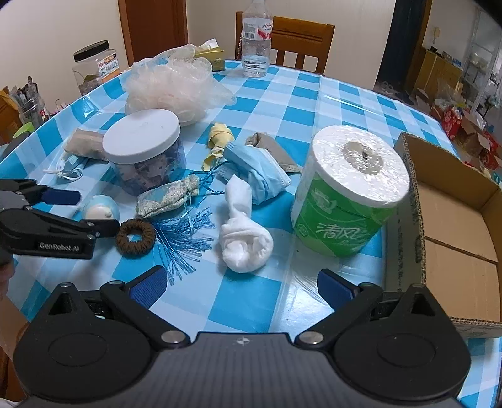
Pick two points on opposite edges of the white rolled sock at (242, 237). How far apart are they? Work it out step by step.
Physical size ~ 7.9 cm
Opposite edges: (225, 197), (256, 270)
Size in the image = sqrt((256 - 225)**2 + (270 - 197)**2) = 79 px
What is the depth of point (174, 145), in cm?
24.6
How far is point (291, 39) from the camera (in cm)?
69.5
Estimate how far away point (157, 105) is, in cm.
26.9
